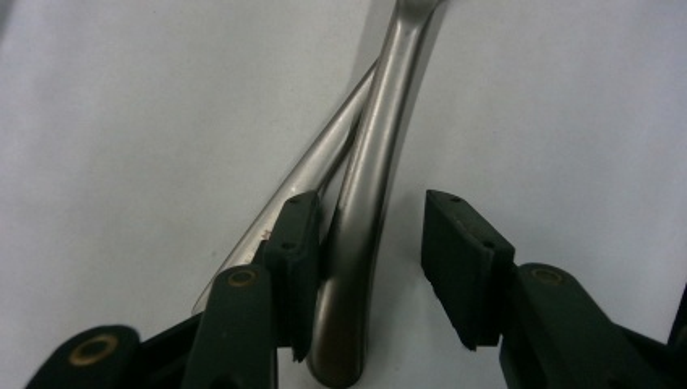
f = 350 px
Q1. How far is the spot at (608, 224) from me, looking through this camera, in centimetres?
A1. I'd estimate 11 centimetres.

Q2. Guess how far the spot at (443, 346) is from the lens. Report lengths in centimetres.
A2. 11 centimetres from the camera.

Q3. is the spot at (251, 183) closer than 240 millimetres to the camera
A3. yes

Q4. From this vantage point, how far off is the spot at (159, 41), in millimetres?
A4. It's roughly 112 millimetres from the lens.

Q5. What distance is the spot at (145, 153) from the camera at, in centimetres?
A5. I'd estimate 11 centimetres.

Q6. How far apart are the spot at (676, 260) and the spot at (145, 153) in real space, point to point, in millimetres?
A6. They're about 172 millimetres apart.

